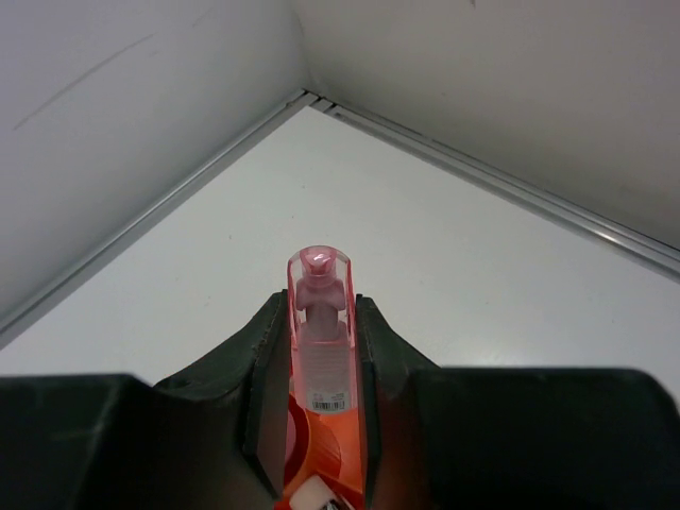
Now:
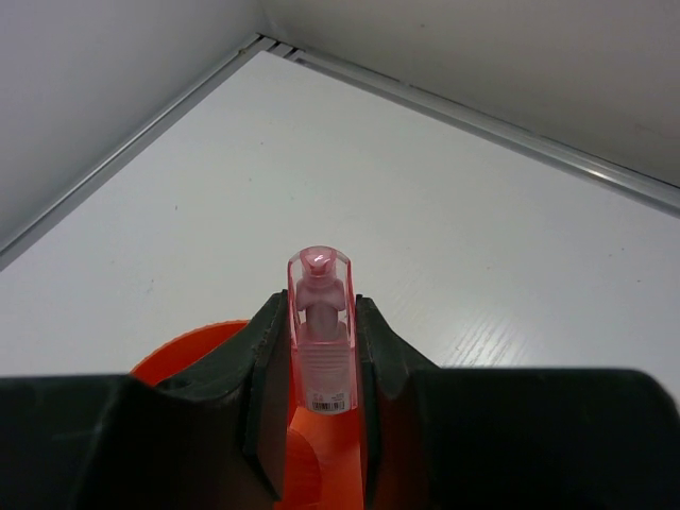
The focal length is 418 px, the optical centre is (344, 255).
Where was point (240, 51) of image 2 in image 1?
[287, 104]
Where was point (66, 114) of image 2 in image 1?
[143, 155]
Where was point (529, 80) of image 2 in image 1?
[534, 144]
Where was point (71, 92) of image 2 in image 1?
[149, 138]
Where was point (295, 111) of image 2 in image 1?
[333, 160]
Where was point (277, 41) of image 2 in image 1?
[319, 97]
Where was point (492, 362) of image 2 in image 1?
hidden
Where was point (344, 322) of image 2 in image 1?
moved
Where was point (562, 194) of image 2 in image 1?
[556, 245]
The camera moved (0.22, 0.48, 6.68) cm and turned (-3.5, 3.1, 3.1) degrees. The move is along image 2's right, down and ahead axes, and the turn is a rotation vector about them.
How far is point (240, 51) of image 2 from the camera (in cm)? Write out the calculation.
In image 1: (287, 104)
Lens distortion: small
Without the rotation = (287, 104) rotated by (3.5, -3.1, -3.1) degrees = (253, 77)
Shift in y = 77 - 51 = 26 px
Pixels from centre = 77 - 255 = -178 px
Depth = (focal length · move down - pixels from centre · move ahead) / shift = (418 · 0.48 - (-178) · 6.68) / 26 = (200.64 - (-1189.04)) / 26 = 1389.68 / 26 = 53.4 cm
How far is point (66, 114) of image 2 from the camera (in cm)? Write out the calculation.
In image 1: (143, 155)
Lens distortion: small
Without the rotation = (143, 155) rotated by (3.5, -3.1, -3.1) degrees = (105, 136)
Shift in x = 105 - 66 = 39 px
Pixels from centre = 105 - 344 = -239 px
Depth = (focal length · move right - pixels from centre · move ahead) / shift = (418 · 0.22 - (-239) · 6.68) / 39 = (91.96 - (-1596.52)) / 39 = 1688.48 / 39 = 43.3 cm
